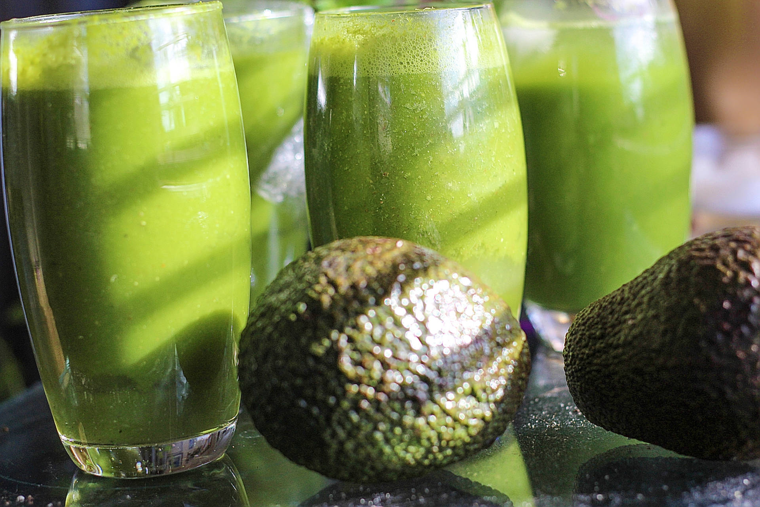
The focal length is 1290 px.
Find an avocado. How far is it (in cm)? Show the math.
Pixel: (380, 360)
Opposite edges: (241, 356), (528, 367)
Size in pixels = √((528 - 241)² + (367 - 356)²) = 287 px
Real size ≈ 8.1 cm
Distance = focal length · real size / size in pixels = 1290 · 8.1 / 287 = 36.4 cm
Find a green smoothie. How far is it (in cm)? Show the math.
Pixel: (417, 137)
Opposite edges: (353, 11), (515, 312)
Size in pixels = √((515 - 353)² + (312 - 11)²) = 342 px
Real size ≈ 11.2 cm
Distance = focal length · real size / size in pixels = 1290 · 11.2 / 342 = 42.2 cm
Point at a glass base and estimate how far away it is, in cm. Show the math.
Pixel: (151, 455)
Opposite edges: (75, 461), (227, 448)
Size in pixels = √((227 - 75)² + (461 - 448)²) = 153 px
Real size ≈ 4.7 cm
Distance = focal length · real size / size in pixels = 1290 · 4.7 / 153 = 39.6 cm
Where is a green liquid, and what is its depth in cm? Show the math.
Pixel: (131, 251)
Opposite edges: (115, 86), (149, 442)
Size in pixels = √((149 - 115)² + (442 - 86)²) = 358 px
Real size ≈ 10.6 cm
Distance = focal length · real size / size in pixels = 1290 · 10.6 / 358 = 38.2 cm
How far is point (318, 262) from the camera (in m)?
0.374
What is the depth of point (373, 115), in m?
0.419
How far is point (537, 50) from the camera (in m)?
0.486
